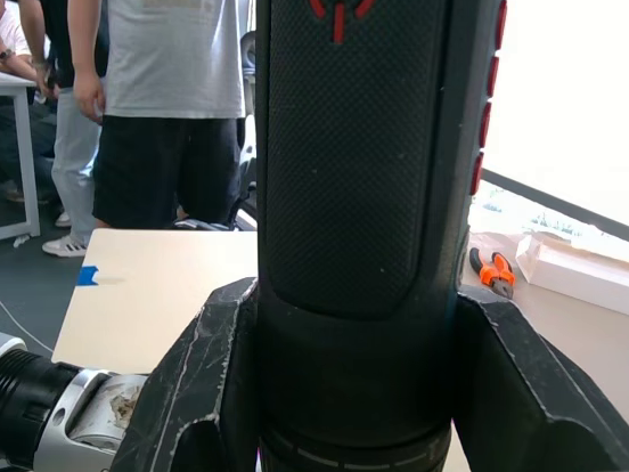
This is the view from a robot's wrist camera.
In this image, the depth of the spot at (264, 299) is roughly seven centimetres.
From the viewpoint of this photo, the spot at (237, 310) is eight centimetres away.
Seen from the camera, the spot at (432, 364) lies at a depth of seven centimetres.
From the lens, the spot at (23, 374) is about twenty-four centimetres away.
